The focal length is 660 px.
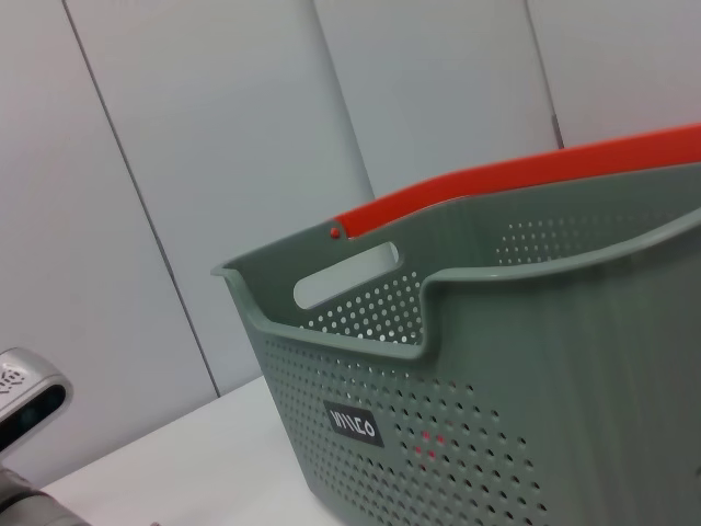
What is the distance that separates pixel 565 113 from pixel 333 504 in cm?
36.3

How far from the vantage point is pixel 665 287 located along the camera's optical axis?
22.9 centimetres

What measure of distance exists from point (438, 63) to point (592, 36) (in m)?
0.207

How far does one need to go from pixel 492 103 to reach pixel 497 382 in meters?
0.430

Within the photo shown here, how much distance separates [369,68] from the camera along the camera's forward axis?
0.805 meters

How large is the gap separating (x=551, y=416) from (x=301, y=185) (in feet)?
2.227

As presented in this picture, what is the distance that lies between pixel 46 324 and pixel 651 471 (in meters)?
0.699

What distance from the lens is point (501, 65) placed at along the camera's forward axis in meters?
0.608

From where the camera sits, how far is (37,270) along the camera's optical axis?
2.497 feet

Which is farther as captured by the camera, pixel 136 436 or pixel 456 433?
pixel 136 436

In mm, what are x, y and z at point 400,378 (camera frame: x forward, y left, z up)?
(317, -21, -54)

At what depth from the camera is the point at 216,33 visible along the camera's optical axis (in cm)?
82.9

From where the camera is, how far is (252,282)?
523 mm

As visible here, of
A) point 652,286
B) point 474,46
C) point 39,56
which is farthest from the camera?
point 39,56

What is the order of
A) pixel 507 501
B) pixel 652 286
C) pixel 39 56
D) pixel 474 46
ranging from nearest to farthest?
1. pixel 652 286
2. pixel 507 501
3. pixel 474 46
4. pixel 39 56

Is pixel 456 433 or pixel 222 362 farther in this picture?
pixel 222 362

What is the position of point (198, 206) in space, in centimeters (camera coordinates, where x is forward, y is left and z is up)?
(83.7, 19.9, 7.4)

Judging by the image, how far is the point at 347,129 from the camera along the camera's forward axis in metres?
0.915

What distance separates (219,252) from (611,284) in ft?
2.236

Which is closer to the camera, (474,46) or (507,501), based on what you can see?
(507,501)

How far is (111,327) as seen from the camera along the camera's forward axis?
80.1 cm

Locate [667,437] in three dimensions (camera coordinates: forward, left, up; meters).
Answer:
(0.247, -0.114, -0.064)

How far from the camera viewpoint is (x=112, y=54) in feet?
2.557
